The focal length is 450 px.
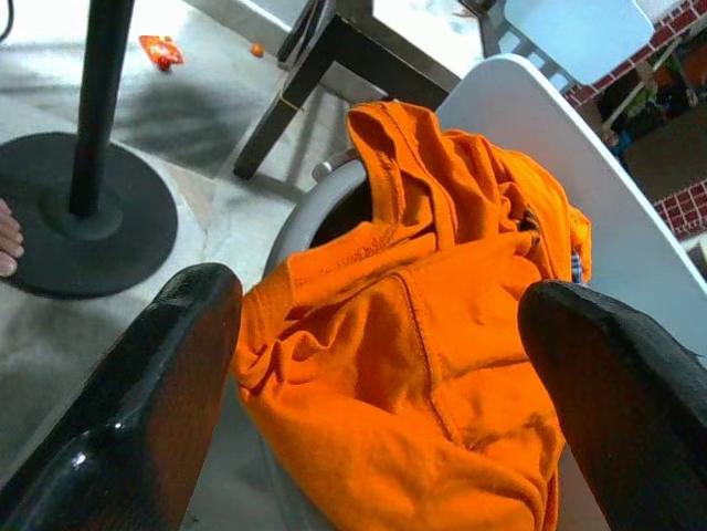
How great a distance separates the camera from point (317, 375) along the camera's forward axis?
0.598 feet

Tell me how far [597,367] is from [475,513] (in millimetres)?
166

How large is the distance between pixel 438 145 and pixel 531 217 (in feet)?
0.29

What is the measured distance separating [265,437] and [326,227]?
12.6 cm

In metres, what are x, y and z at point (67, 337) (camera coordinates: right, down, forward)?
(-0.436, 0.113, 0.678)

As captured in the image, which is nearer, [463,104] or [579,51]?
[463,104]

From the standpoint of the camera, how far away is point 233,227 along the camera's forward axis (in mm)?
917

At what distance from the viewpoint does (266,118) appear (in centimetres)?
83.9

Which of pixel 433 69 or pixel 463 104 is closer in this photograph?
pixel 463 104

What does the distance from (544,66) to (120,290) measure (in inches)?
43.43

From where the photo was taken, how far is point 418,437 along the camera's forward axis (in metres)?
0.19

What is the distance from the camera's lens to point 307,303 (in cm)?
18.8

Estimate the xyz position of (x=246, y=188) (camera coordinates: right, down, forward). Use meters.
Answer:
(-0.237, -0.162, 0.974)

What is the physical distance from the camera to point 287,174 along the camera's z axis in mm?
1090

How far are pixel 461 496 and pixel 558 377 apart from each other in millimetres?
141

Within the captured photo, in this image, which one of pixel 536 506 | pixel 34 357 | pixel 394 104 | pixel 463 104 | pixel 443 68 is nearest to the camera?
pixel 536 506

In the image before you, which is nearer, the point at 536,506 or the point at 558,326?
the point at 558,326

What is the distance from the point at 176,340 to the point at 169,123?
0.98m

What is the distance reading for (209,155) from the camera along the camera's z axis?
95.3cm

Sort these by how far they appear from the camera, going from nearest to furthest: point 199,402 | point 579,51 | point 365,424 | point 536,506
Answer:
point 199,402
point 365,424
point 536,506
point 579,51

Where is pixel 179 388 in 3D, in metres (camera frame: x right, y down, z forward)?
(-0.026, 0.019, 0.067)

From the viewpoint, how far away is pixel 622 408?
69 millimetres

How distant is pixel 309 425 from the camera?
16.2 centimetres
